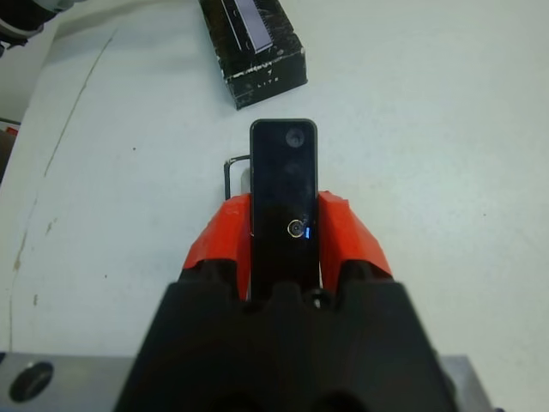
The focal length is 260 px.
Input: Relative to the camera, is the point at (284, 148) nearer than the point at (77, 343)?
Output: Yes
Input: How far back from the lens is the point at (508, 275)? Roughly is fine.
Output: About 124 mm
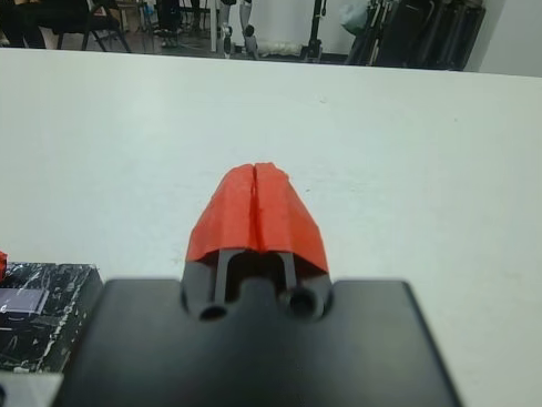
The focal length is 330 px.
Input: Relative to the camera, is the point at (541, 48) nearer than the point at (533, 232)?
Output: No
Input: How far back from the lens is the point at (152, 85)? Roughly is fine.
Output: About 445 mm
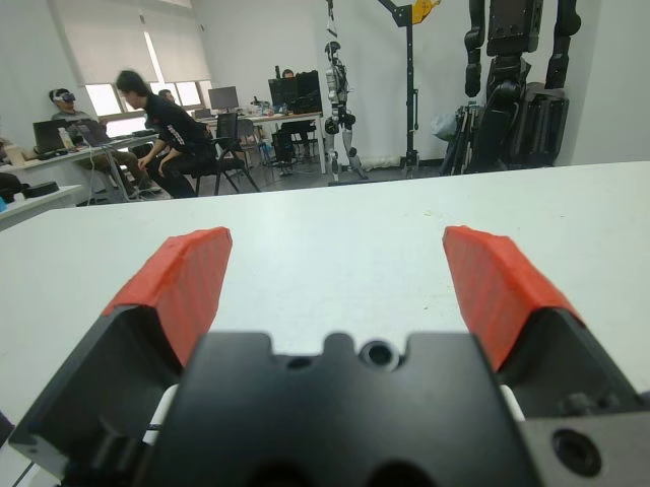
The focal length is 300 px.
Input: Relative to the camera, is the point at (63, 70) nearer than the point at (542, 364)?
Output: No
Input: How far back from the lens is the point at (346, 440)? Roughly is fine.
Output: About 44 mm
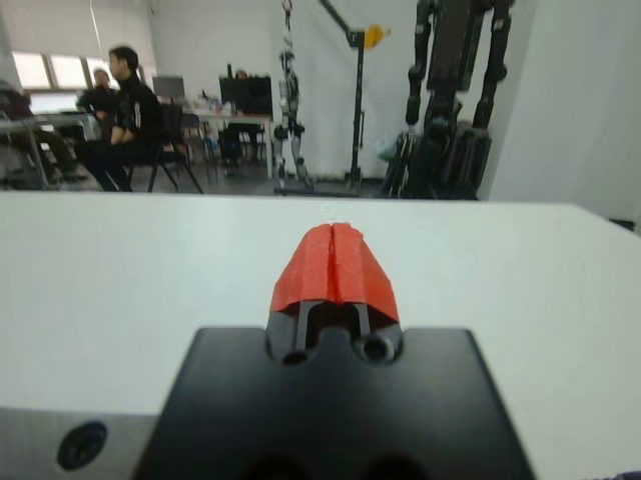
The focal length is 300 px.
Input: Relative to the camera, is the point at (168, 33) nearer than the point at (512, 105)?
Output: No
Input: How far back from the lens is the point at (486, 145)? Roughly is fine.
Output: About 2217 mm
